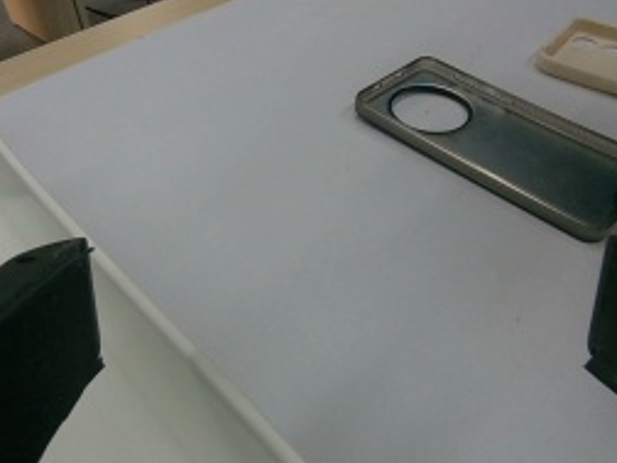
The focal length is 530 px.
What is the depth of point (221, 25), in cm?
45.0
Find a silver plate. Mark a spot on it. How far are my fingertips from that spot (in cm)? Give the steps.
Where the fingertips would meet: at (345, 253), depth ~ 11.4 cm
Silver plate: at (522, 150), depth ~ 31.7 cm
Ahead = object depth - fingertip depth = 31.7 - 11.4 = 20.3 cm
Right of the fingertips ~ 12.3 cm
Down from the fingertips ~ -4.8 cm
Total distance = sqrt(ahead**2 + right**2 + down**2) = sqrt(20.3**2 + 12.3**2 + (-4.8)**2) = 24.2 cm
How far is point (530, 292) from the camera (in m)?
0.244
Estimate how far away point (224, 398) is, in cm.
10.7
